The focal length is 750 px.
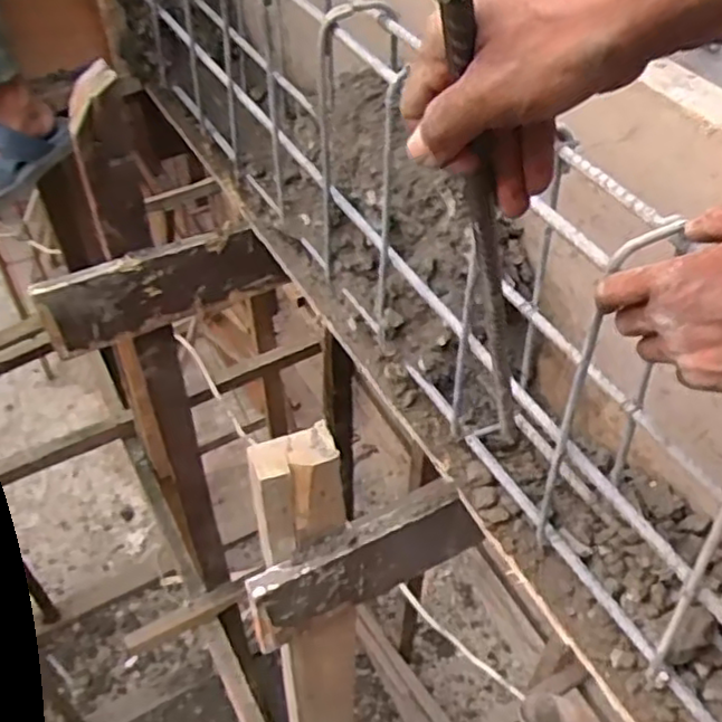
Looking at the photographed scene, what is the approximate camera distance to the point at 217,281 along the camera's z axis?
1.163 meters

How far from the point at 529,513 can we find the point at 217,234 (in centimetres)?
62.8

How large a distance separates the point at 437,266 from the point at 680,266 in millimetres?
387

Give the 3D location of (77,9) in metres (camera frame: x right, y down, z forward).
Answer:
(-0.459, -0.569, 1.209)

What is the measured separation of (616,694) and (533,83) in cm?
57.2

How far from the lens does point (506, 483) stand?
2.513 feet

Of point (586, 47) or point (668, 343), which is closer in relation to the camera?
point (586, 47)

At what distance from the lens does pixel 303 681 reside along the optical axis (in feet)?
3.370

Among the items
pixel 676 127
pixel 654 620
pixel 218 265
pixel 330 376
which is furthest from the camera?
pixel 330 376

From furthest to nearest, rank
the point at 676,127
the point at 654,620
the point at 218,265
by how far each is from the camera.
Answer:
the point at 218,265 → the point at 654,620 → the point at 676,127

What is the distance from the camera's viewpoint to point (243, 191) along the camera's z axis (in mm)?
1108

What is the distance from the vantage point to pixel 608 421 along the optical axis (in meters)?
0.780

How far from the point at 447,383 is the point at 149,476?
4.894 feet

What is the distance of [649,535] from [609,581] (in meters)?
0.121

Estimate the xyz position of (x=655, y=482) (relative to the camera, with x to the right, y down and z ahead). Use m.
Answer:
(0.287, 0.118, 0.727)

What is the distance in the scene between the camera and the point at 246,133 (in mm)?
1165

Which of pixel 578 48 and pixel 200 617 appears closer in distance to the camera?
pixel 578 48

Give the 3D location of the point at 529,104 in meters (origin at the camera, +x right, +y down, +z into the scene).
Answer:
(0.067, -0.103, 0.299)

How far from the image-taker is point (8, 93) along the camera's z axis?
1173 millimetres

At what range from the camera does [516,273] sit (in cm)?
78.9

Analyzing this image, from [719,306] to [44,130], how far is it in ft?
3.738

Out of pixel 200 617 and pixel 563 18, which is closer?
pixel 563 18

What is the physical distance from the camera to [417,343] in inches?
33.49
